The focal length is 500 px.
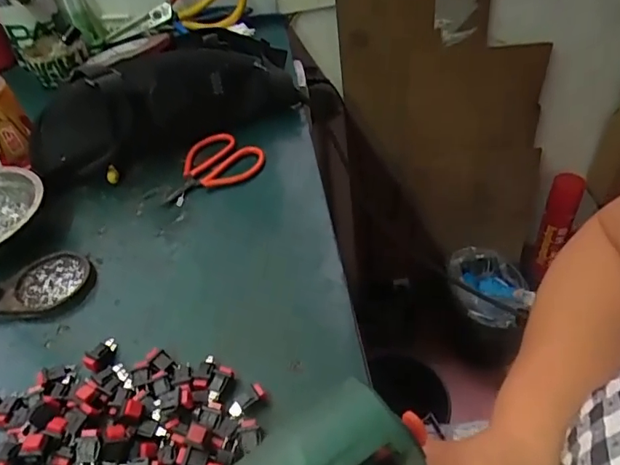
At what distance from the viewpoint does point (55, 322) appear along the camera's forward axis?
1.336ft

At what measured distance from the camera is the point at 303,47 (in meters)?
0.775

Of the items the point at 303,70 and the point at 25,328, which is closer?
the point at 25,328

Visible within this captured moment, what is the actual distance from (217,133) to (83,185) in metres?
0.148

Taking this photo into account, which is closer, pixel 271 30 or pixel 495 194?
pixel 271 30

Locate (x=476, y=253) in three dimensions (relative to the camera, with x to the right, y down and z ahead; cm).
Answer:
(33.7, 4.2, 101.9)

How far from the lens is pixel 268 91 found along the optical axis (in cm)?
55.0

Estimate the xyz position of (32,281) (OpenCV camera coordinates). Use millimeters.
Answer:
(-239, 42, 433)

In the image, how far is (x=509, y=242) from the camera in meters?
1.033

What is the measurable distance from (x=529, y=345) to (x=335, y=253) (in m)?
0.177

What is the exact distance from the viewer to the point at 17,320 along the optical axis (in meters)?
0.412

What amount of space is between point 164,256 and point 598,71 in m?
0.720

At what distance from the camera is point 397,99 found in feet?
3.368

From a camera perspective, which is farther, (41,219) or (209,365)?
(41,219)

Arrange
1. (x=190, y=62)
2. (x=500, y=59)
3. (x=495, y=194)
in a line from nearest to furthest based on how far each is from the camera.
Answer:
(x=190, y=62)
(x=500, y=59)
(x=495, y=194)

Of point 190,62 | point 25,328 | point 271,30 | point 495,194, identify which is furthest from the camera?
point 495,194

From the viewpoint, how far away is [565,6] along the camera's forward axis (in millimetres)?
638

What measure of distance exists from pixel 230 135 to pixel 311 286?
0.217 meters

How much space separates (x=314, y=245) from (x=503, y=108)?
77.2 cm

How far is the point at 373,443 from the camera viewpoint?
16.9 cm

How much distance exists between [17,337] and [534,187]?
0.863 m

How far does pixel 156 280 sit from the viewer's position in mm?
427

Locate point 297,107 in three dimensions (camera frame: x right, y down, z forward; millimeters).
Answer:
(-14, -141, 567)
